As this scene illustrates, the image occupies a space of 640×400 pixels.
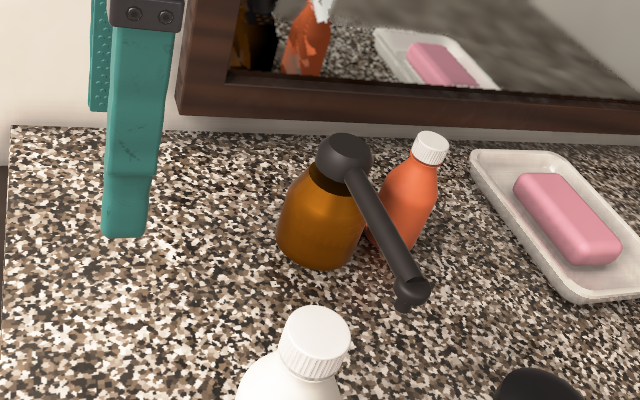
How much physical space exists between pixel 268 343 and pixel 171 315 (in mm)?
77

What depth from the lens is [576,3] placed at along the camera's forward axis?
684mm

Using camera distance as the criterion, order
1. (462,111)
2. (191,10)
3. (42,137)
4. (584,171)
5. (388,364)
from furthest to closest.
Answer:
(584,171) > (462,111) > (42,137) > (191,10) > (388,364)

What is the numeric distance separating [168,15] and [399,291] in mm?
274

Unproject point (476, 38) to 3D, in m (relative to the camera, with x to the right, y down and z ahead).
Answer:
(0.172, -0.177, 0.673)

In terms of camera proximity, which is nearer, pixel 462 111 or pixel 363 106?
pixel 363 106

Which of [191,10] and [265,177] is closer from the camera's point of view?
[191,10]

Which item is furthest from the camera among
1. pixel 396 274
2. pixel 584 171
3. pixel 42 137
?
pixel 584 171

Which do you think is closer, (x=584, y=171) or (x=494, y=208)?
(x=494, y=208)

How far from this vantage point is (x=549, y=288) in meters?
0.617

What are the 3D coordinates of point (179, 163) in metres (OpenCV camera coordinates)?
(-0.140, -0.036, 0.610)

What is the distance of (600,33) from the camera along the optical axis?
2.386ft

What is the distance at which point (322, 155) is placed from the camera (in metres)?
0.501

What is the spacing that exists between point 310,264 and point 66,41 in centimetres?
29.5

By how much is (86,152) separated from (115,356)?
233mm

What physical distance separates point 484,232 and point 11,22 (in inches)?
19.55

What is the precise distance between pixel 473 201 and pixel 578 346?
0.200 m

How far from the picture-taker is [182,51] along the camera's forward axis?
0.582 metres

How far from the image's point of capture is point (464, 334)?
0.537 metres

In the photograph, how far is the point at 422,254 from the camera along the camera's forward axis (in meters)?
0.604

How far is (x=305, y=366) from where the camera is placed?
11.11 inches

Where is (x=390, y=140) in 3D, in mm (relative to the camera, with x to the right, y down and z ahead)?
(86, -73, 752)

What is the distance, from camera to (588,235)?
2.098 ft
